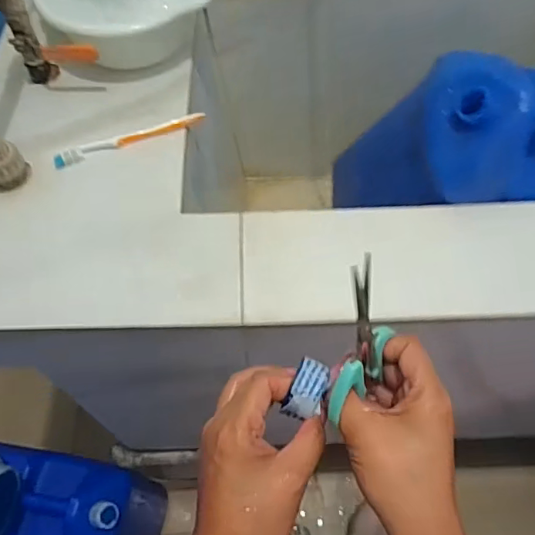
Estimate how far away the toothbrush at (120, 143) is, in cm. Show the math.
Opposite edges: (53, 162), (204, 114)
Actual size across the view ~ 18.2 cm
Size in the image = sqrt((204 - 53)**2 + (162 - 114)**2) = 158 px
Focal length ~ 520 px
Distance from the camera = focal length * actual size / size in the image = 520 * 18.2 / 158 = 59.9 cm
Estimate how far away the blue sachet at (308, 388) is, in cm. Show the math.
Opposite edges: (322, 362), (296, 418)
Actual size across the view ~ 3.9 cm
Size in the image = sqrt((322 - 296)**2 + (418 - 362)**2) = 62 px
Distance from the camera = focal length * actual size / size in the image = 520 * 3.9 / 62 = 32.7 cm
